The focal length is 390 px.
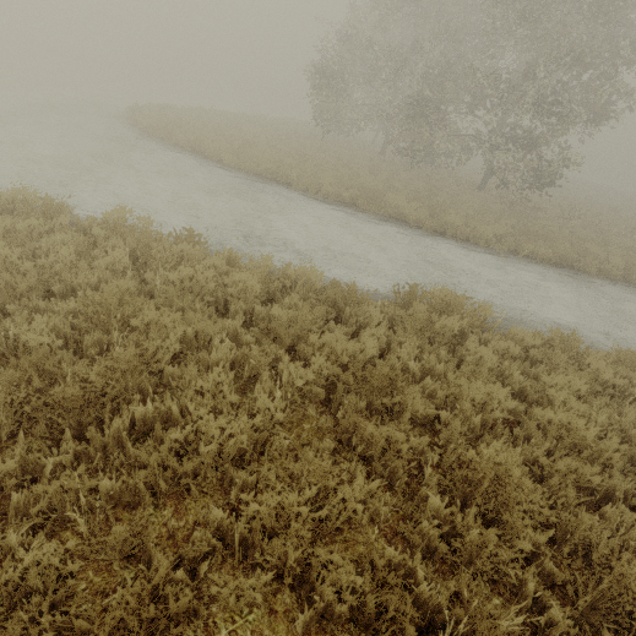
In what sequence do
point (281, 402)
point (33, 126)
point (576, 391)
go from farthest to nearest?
point (33, 126) > point (576, 391) > point (281, 402)

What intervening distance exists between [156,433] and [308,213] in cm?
993

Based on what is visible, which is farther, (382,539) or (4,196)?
(4,196)

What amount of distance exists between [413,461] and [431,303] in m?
3.69

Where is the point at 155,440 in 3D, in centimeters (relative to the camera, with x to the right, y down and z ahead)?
(-157, 117, 372)

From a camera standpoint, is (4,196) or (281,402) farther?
(4,196)

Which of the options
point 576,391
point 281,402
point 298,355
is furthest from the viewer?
point 576,391

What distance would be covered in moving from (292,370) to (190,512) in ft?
5.72

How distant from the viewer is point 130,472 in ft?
11.4

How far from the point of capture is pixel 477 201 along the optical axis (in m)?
17.4

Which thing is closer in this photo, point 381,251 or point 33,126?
point 381,251

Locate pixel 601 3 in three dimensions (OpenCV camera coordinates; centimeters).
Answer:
(965, -1082, 1364)

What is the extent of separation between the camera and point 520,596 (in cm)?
347

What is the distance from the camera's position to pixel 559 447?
480 centimetres

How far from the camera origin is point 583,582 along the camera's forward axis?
12.5 ft

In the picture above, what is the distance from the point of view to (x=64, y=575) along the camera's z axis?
253 centimetres

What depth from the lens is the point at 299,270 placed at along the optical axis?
6.69m

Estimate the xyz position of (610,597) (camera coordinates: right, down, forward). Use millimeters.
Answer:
(2300, 2199, 3383)

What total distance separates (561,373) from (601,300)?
6.48 meters

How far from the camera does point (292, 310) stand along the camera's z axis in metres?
5.78

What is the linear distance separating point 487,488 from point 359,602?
1.56 metres

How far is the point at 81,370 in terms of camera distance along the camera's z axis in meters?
3.91
